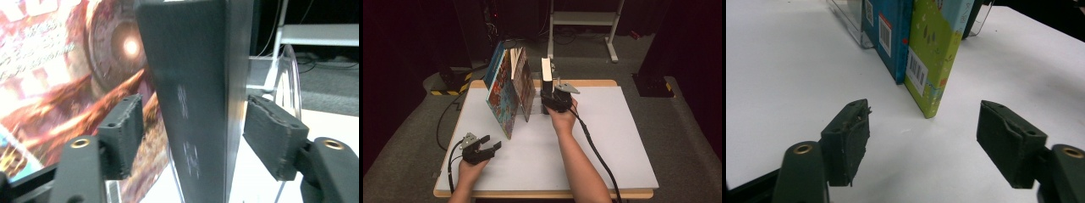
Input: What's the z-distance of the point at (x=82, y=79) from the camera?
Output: It's about 15.3 cm away.
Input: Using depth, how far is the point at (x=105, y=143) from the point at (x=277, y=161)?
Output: That's roughly 7.1 cm.
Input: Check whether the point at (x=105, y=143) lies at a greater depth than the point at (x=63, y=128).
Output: no
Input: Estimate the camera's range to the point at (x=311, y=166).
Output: About 6.5 cm.
